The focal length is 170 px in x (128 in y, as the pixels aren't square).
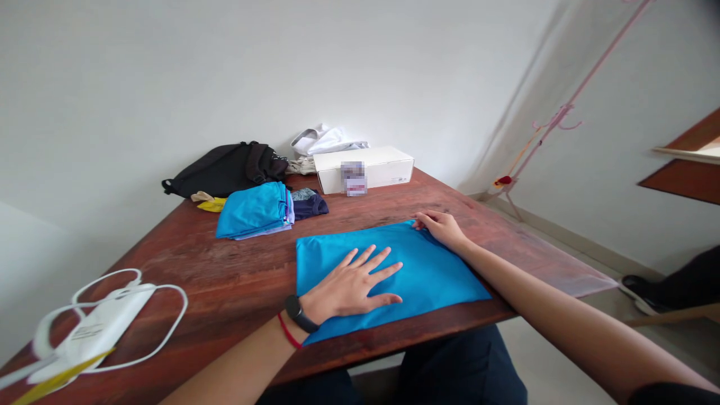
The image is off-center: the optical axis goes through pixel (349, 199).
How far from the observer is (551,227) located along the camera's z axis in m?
1.222

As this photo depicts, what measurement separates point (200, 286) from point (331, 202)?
0.413 metres

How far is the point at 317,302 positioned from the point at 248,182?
629 millimetres

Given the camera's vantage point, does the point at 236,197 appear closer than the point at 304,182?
Yes

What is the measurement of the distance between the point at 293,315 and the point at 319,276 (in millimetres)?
107

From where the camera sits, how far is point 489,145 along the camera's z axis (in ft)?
3.971

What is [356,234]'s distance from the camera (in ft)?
1.443

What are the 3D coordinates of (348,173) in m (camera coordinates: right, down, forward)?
(-0.002, -0.115, 0.576)

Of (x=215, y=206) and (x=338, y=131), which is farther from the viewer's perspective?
(x=338, y=131)

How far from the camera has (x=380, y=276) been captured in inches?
12.58

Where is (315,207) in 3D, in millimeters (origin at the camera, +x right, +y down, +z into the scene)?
(-103, 31, 533)

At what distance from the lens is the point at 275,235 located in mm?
478

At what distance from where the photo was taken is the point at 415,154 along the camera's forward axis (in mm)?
1207

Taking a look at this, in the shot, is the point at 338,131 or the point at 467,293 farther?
the point at 338,131

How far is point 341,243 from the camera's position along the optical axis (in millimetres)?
413

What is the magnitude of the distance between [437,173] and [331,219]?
3.762 ft

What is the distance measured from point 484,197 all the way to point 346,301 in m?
1.756

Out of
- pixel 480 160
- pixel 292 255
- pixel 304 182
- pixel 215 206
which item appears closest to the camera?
pixel 292 255

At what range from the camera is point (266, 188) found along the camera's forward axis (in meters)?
0.572

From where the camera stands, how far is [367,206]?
55.5 cm

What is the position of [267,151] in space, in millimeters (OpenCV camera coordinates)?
(-370, -292, 794)

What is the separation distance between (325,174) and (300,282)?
401 mm

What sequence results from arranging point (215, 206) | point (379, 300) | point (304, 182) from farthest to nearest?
point (304, 182) → point (215, 206) → point (379, 300)
